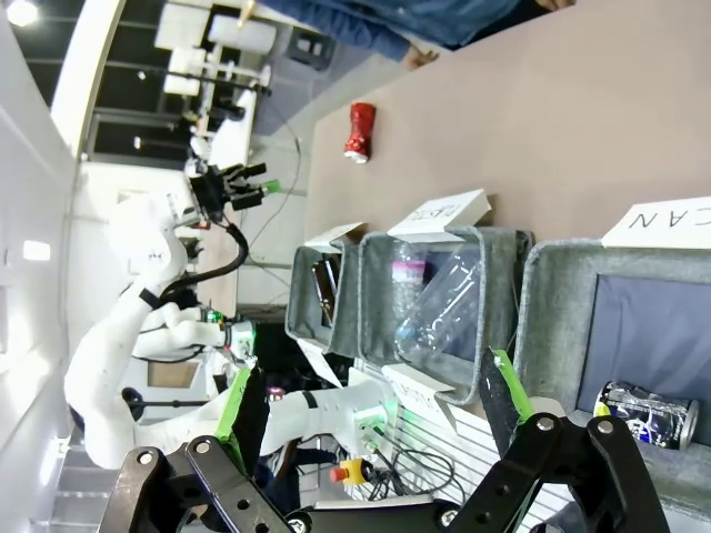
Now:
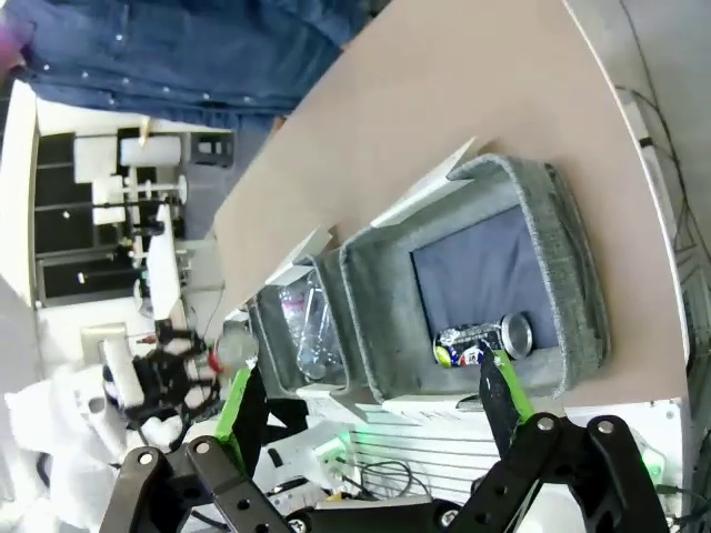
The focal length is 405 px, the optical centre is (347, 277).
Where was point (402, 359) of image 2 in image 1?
[543, 393]
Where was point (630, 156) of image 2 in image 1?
out of view
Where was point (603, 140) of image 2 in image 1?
out of view
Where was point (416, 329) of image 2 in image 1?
[571, 364]
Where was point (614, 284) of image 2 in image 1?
out of view
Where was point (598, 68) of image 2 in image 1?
out of view
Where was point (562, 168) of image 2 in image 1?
out of view
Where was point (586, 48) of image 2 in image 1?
out of view
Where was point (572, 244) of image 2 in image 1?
out of view
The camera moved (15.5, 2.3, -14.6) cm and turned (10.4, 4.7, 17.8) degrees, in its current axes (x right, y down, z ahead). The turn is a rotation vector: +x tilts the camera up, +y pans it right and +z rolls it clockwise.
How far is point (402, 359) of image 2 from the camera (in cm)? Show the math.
Match in image 1: (543, 393)
Lens distortion: too large to triangulate
Depth ≈ 55.4 cm
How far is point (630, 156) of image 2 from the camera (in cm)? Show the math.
Match in image 1: out of view, so can't triangulate
Depth ≈ 28.9 cm
